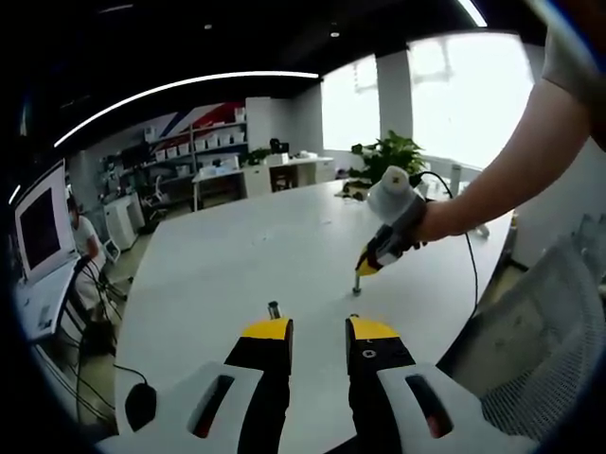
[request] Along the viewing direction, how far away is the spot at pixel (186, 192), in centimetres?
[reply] 447.8 centimetres or so.
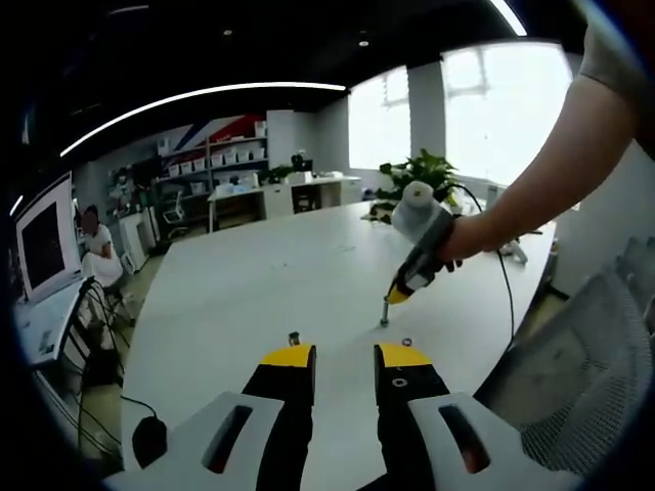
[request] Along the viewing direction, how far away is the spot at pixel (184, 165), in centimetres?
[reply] 402.1 centimetres or so.
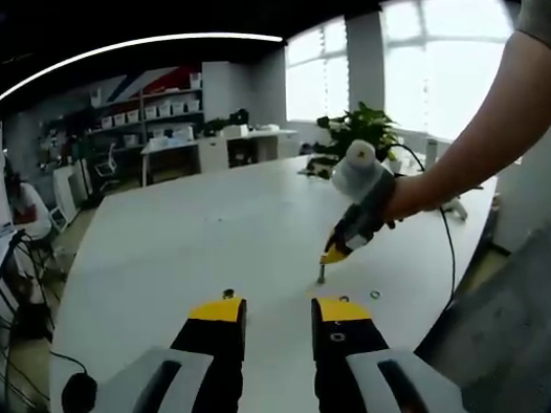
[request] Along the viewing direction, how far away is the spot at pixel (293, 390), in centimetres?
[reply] 20.7 centimetres or so.
